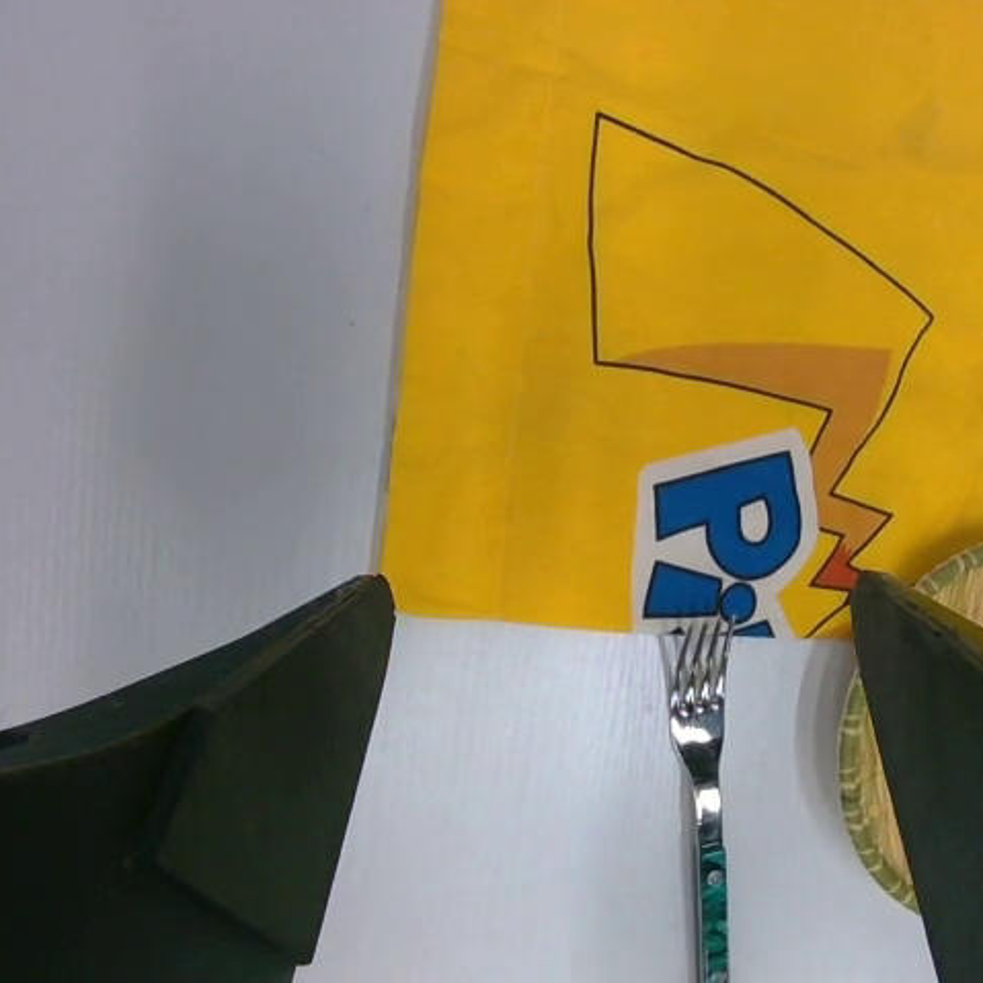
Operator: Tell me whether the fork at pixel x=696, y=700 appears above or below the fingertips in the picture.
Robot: Below.
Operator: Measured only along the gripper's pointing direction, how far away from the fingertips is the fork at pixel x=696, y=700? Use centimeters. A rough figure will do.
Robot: 7 centimeters.
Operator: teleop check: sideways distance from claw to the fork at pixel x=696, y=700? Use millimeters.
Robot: Right: 33 millimeters.
